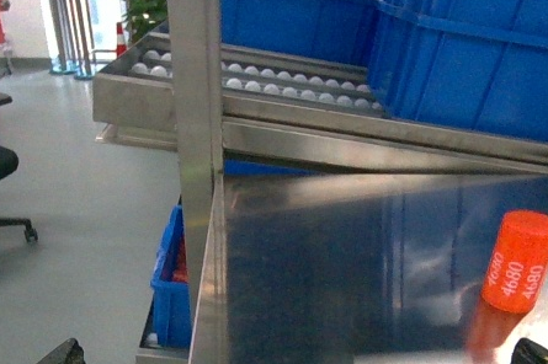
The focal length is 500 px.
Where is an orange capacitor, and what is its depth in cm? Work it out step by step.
Position in the image: (528, 237)
Edge pixels: (504, 310), (536, 213)
Size in pixels = sqrt((536 - 504)**2 + (310 - 213)**2) = 102 px
True size ~ 9.2 cm
Depth = focal length * true size / size in pixels = 500 * 9.2 / 102 = 45.1 cm
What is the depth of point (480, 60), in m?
0.759
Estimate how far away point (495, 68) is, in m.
0.764
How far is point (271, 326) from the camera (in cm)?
43.1
